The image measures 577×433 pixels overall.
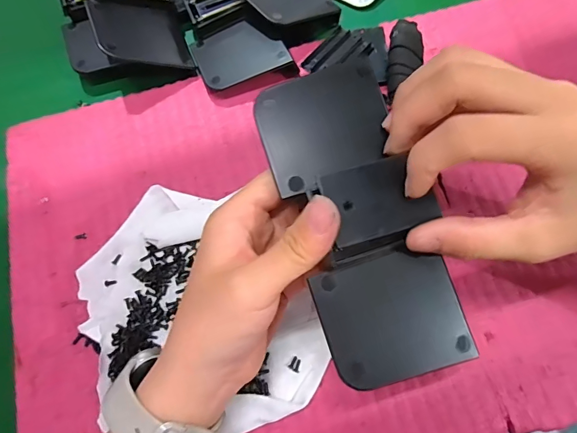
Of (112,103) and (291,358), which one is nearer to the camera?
(291,358)

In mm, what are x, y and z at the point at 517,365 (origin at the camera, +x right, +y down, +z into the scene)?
(146, 94, 252)

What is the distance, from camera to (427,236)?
0.182 m

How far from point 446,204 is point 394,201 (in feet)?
0.388

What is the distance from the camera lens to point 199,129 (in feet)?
1.082

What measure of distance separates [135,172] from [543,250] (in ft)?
0.904

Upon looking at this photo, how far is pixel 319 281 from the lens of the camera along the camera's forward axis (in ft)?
0.644

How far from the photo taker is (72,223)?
306mm

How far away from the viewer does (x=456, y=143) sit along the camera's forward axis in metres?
0.161

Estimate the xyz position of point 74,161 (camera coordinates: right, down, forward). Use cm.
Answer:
(-16.6, -4.3, 32.4)

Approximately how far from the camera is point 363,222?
189 mm

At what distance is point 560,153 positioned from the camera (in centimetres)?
15.5

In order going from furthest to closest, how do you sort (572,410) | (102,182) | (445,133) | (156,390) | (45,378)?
1. (102,182)
2. (45,378)
3. (572,410)
4. (156,390)
5. (445,133)

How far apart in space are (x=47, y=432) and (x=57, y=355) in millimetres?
46

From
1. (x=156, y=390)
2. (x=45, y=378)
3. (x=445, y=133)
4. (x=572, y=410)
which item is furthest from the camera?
(x=45, y=378)

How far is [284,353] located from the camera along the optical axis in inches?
10.23

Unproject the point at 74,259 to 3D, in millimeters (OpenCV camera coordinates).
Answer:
(-154, 31, 299)

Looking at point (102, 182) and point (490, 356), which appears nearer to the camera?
point (490, 356)

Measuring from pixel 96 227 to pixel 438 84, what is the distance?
252 mm

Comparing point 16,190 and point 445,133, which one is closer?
point 445,133

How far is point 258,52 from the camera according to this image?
32.5cm

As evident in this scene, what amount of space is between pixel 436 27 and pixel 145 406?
0.348 meters

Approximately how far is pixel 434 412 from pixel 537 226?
0.453 feet
